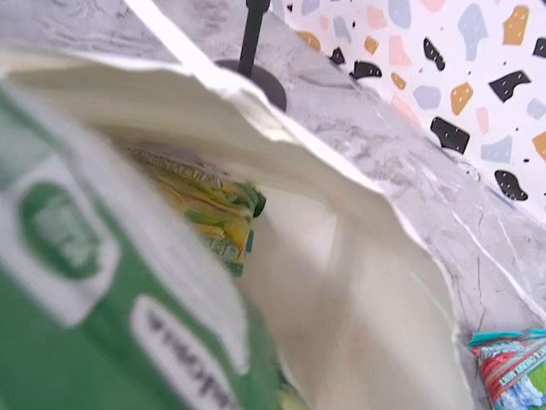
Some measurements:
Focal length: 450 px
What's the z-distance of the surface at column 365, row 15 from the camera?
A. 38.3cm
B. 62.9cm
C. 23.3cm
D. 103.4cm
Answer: B.
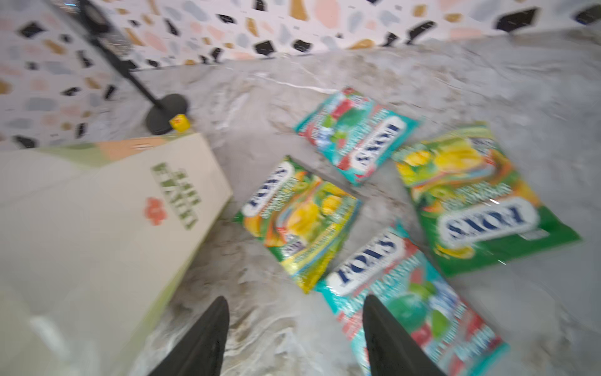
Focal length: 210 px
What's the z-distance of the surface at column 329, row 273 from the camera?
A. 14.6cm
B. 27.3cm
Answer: B.
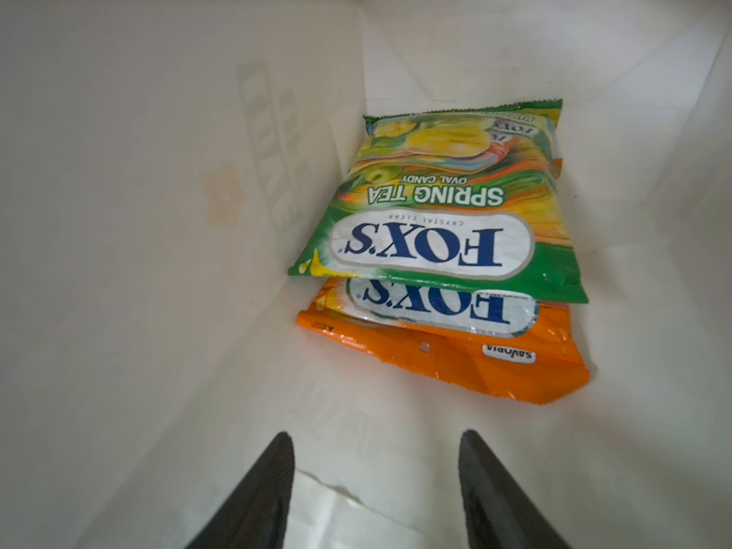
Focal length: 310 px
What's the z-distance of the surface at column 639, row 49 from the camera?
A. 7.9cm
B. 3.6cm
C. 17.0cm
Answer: C.
